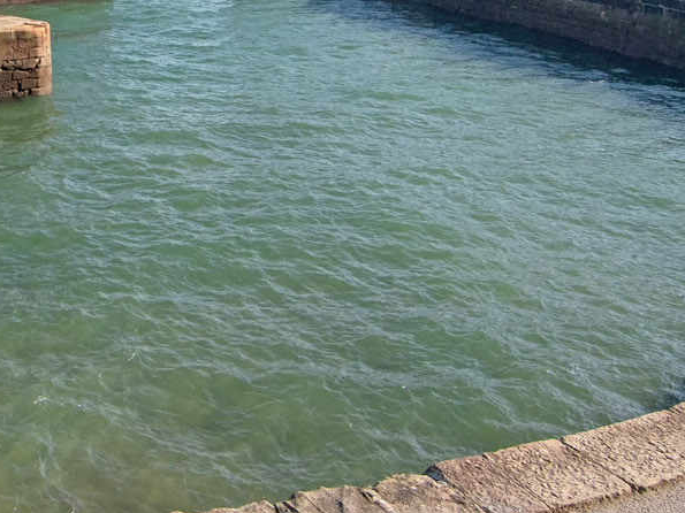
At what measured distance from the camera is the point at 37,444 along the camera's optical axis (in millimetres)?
9989

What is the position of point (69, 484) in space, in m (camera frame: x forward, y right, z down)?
(9.46, -2.16, 1.84)

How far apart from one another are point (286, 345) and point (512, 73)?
58.7 ft

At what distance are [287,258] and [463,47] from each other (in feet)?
60.3

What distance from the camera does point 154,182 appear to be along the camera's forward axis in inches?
717

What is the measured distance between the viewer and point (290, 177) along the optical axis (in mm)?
18789

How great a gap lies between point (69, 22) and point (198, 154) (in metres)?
16.5

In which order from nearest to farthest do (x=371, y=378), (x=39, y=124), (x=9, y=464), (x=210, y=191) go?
(x=9, y=464)
(x=371, y=378)
(x=210, y=191)
(x=39, y=124)

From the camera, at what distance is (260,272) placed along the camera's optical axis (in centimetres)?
1452

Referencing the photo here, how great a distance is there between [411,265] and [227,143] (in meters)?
6.61

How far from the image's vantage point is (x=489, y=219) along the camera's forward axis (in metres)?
17.3

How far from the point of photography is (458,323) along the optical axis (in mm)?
13413

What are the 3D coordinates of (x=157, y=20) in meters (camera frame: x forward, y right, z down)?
(35.63, -5.49, -7.08)

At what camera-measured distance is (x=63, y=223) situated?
15847 millimetres

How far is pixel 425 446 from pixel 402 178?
8826 mm

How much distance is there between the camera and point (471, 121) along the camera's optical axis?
77.4 ft

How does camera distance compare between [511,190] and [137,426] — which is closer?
[137,426]

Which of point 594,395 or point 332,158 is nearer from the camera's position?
point 594,395

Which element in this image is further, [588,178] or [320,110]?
[320,110]

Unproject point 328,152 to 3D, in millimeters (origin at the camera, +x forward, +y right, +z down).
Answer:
(20572, -278, -1744)

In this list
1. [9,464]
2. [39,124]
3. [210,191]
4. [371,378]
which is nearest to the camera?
[9,464]

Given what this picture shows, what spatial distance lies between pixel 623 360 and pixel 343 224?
4866 mm

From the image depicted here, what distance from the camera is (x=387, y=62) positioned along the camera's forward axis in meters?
29.5
